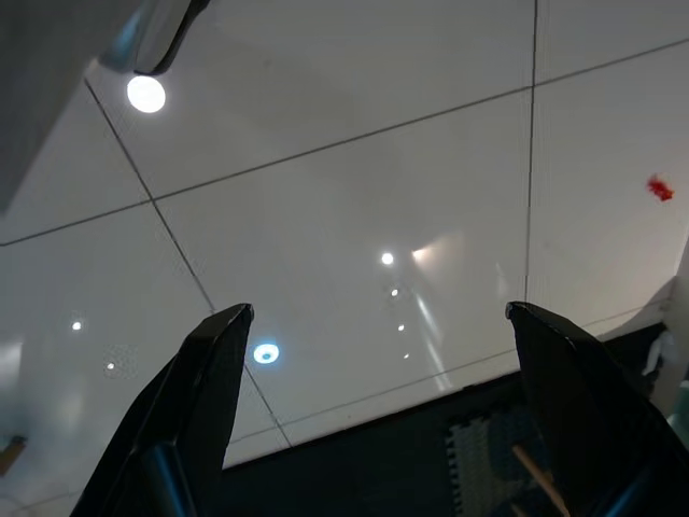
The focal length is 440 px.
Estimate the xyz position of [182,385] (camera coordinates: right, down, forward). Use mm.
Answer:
(-28, 23, 75)

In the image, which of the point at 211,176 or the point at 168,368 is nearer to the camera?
the point at 168,368

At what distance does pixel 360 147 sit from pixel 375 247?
198 millimetres

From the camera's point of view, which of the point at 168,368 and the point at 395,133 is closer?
the point at 168,368

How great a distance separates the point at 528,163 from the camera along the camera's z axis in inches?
32.62

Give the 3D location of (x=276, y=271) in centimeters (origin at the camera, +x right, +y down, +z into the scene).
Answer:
(-12.7, 3.4, 82.1)

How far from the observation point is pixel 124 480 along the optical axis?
0.062 m

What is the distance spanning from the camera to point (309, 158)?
743mm

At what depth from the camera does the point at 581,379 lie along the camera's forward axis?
0.255 feet

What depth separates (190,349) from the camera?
8.3 cm

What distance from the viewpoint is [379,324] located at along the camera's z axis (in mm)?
923

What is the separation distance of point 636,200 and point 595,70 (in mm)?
309

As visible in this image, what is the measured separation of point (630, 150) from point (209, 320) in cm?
100.8

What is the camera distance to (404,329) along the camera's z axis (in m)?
0.942

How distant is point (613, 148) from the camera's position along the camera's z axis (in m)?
0.858

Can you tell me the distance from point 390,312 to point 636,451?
0.857 meters

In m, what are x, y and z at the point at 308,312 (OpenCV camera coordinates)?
(-0.071, 0.118, 0.873)

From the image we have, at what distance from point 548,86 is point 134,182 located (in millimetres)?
736

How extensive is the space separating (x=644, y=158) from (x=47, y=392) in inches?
50.37

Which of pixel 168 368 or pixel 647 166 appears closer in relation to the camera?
pixel 168 368

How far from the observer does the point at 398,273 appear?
2.880ft
